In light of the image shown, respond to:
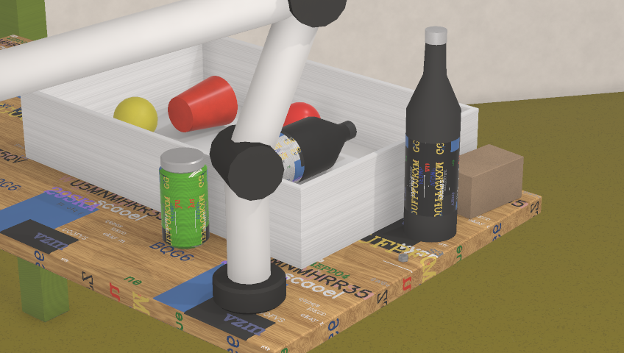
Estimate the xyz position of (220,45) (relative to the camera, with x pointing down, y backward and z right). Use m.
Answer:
(-0.228, -2.517, -0.160)

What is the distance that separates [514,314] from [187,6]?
2.04 metres

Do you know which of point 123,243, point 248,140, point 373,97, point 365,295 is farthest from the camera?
point 373,97

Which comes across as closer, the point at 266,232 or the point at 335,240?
the point at 266,232

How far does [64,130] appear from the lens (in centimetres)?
223.0

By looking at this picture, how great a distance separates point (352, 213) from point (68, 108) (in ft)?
1.63

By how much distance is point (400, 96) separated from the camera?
2268 millimetres

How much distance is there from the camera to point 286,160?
2.14 metres

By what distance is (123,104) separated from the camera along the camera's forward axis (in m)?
2.34

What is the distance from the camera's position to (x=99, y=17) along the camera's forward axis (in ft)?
14.78

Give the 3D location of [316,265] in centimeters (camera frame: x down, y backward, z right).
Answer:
(12.1, -196.7, 0.6)

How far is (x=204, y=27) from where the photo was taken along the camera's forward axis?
5.511ft

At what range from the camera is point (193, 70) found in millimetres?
2547

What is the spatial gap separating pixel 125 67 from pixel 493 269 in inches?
63.52

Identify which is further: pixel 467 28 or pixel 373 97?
pixel 467 28

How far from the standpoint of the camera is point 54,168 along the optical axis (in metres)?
2.28

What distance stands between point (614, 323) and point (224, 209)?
5.685 feet

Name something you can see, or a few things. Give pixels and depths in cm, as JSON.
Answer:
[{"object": "cup", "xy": [204, 106], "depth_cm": 236.1}, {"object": "bottle", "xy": [432, 148], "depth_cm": 197.4}]
